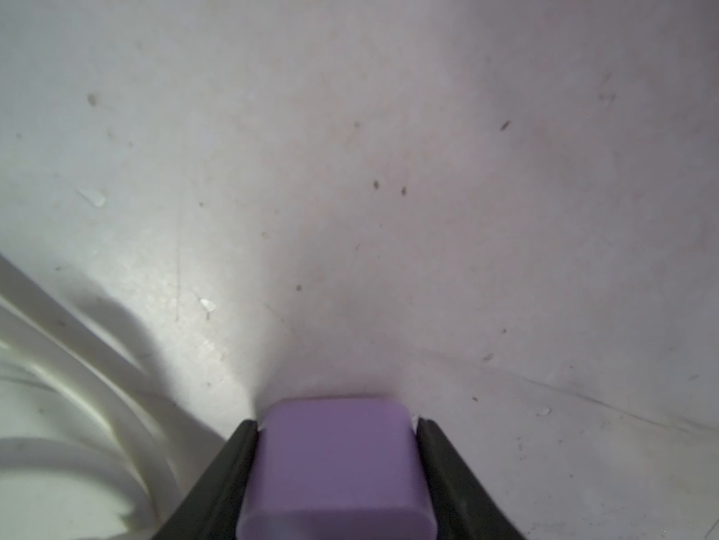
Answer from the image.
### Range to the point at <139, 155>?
2.4 in.

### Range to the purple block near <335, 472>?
3.1 in.

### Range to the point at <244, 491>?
3.1 in.

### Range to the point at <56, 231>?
2.5 in.

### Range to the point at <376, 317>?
3.5 in.

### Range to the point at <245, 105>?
2.4 in.

